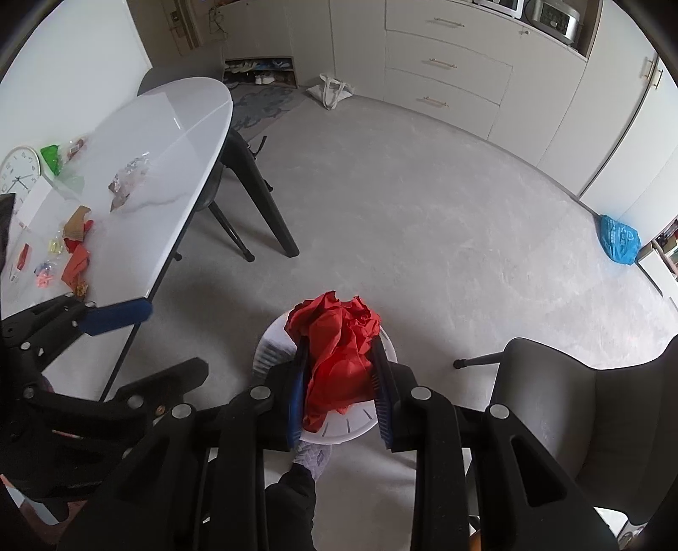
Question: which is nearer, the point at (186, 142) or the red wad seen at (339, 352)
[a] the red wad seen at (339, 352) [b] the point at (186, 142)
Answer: [a]

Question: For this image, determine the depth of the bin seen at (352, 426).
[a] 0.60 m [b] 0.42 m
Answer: [b]

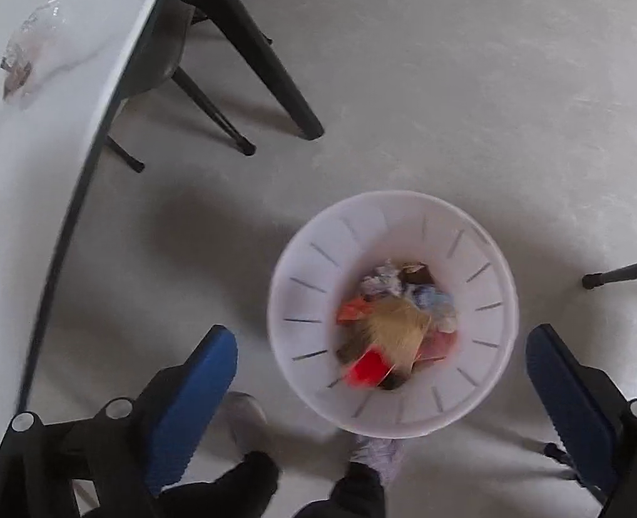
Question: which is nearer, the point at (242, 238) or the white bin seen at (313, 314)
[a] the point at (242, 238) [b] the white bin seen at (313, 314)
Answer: [b]

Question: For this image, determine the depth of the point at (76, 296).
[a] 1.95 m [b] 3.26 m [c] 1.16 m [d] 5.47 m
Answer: [c]

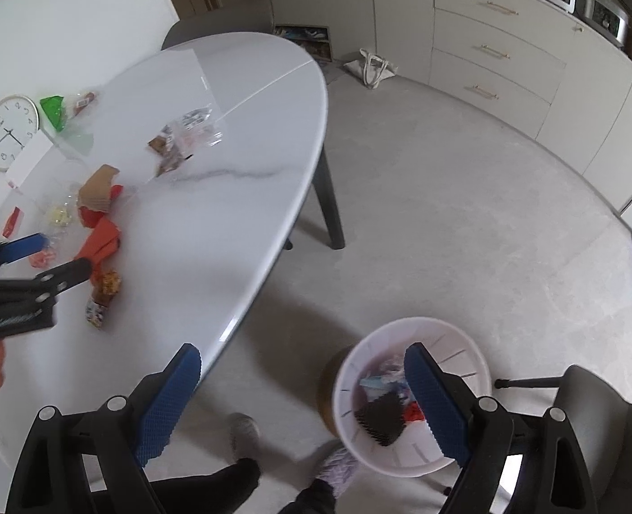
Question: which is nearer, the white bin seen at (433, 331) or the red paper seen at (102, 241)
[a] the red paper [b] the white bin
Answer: [a]

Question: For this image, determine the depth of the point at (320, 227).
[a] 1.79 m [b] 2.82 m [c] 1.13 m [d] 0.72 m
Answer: [c]

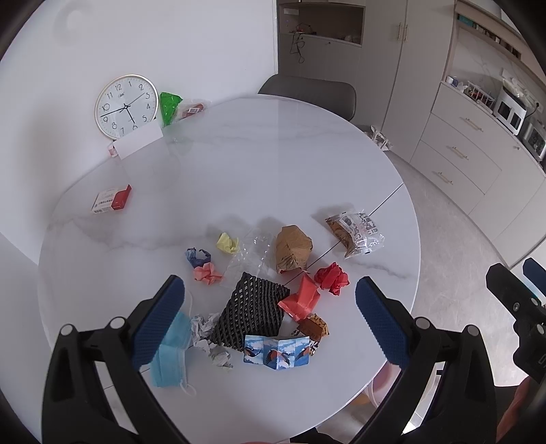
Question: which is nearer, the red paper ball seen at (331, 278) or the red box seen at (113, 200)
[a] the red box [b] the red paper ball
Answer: [b]

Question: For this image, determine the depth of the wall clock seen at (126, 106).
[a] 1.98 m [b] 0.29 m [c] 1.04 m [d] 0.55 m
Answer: [d]

